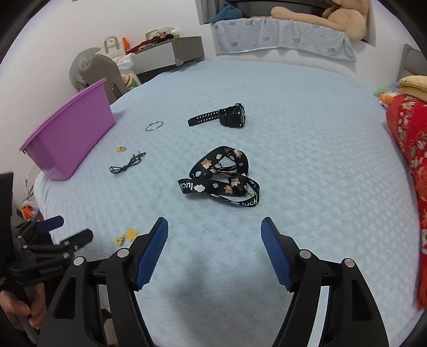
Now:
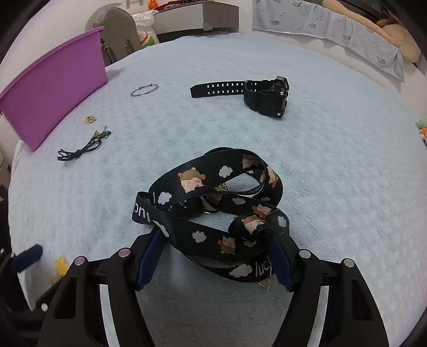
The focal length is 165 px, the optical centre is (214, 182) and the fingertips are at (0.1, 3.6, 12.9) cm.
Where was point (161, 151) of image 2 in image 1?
[183, 155]
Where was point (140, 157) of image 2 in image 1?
[173, 160]
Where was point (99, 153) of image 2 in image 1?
[144, 164]
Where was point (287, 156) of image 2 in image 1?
[246, 143]
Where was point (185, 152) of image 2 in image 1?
[196, 153]
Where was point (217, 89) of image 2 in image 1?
[203, 118]
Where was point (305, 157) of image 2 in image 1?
[257, 142]
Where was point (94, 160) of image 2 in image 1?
[142, 167]
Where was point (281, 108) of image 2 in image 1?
[241, 121]
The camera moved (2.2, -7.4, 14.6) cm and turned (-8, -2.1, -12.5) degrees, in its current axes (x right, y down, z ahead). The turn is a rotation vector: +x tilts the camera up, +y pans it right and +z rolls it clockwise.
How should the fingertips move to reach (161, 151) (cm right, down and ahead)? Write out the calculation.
In image 1: (183, 155)
Lens distortion: too large to triangulate
Depth by eye ~ 15.5 cm
Right of the camera ~ -5.3 cm
Down from the camera ~ -3.1 cm
Offset = (right, down, depth) - fingertips = (-5.3, -3.1, 15.5) - (0.1, 3.6, 12.9) = (-5.4, -6.7, 2.6) cm
Between the fingers? no
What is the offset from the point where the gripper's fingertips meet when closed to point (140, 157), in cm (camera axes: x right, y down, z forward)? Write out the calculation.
In image 1: (173, 160)
Lens distortion: small
Without the rotation = (173, 160) rotated by (8, 2.1, 12.5) degrees = (187, 128)
Shift in x = 187 - 140 = 47 px
Pixels from centre = 187 - 214 = -27 px
Depth = (focal length * move right - pixels from centre * move ahead) / shift = (165 * 2.2 - (-27) * 14.6) / 47 = (363 - (-394.2)) / 47 = 757.2 / 47 = 16.1 cm
Right of the camera ~ -7.9 cm
Down from the camera ~ -2.6 cm
Offset = (right, down, depth) - fingertips = (-7.9, -2.6, 16.1) - (0.1, 3.6, 12.9) = (-8.0, -6.2, 3.2) cm
Between the fingers? no
